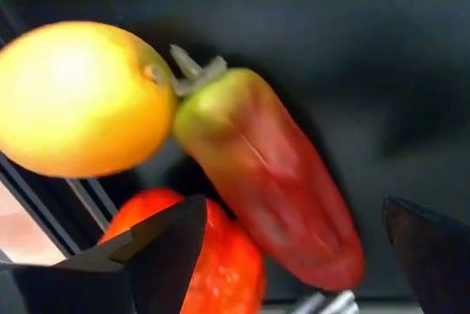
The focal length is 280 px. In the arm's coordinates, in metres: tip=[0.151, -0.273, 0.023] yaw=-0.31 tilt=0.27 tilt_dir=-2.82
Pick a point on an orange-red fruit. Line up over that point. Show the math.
Orange-red fruit: at (224, 256)
Where the gripper would land: (301, 195)
Error right in the picture ≈ -0.032 m
Error up in the picture ≈ -0.031 m
Picture right, in the arm's axes = (cos(yaw), sin(yaw)) = (cos(-0.31), sin(-0.31)) = (0.952, -0.305)
Picture up, in the arm's axes = (-sin(yaw), cos(yaw)) = (0.305, 0.952)
Move = error right × picture right + error up × picture up = -0.032 × (0.952, -0.305) + (-0.031) × (0.305, 0.952) = (-0.040, -0.020) m
Target = tip + move = (0.151, -0.273) + (-0.040, -0.020) = (0.111, -0.293) m
Distance to move = √((-0.040)² + (-0.020)²) = 0.045 m
Lined up before moving (within 0.02 m)? 0.045 ≥ 0.02, so no
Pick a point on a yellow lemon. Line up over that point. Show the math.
Yellow lemon: at (79, 96)
Where the gripper would land: (301, 195)
Error right in the picture ≈ -0.073 m
Error up in the picture ≈ 0.044 m
Picture right, in the arm's axes = (cos(yaw), sin(yaw)) = (cos(-0.31), sin(-0.31)) = (0.952, -0.305)
Picture up, in the arm's axes = (-sin(yaw), cos(yaw)) = (0.305, 0.952)
Move = error right × picture right + error up × picture up = -0.073 × (0.952, -0.305) + 0.044 × (0.305, 0.952) = (-0.056, 0.064) m
Target = tip + move = (0.151, -0.273) + (-0.056, 0.064) = (0.095, -0.209) m
Distance to move = √((-0.056)² + 0.064²) = 0.085 m
Lined up before moving (within 0.02 m)? 0.085 ≥ 0.02, so no
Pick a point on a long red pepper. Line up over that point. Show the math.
Long red pepper: at (266, 178)
Where the gripper would land: (301, 195)
Error right in the picture ≈ -0.014 m
Error up in the picture ≈ 0.008 m
Picture right, in the arm's axes = (cos(yaw), sin(yaw)) = (cos(-0.31), sin(-0.31)) = (0.952, -0.305)
Picture up, in the arm's axes = (-sin(yaw), cos(yaw)) = (0.305, 0.952)
Move = error right × picture right + error up × picture up = -0.014 × (0.952, -0.305) + 0.008 × (0.305, 0.952) = (-0.011, 0.012) m
Target = tip + move = (0.151, -0.273) + (-0.011, 0.012) = (0.140, -0.261) m
Distance to move = √((-0.011)² + 0.012²) = 0.016 m
Lined up before moving (within 0.02 m)? 0.016 < 0.02, so yes
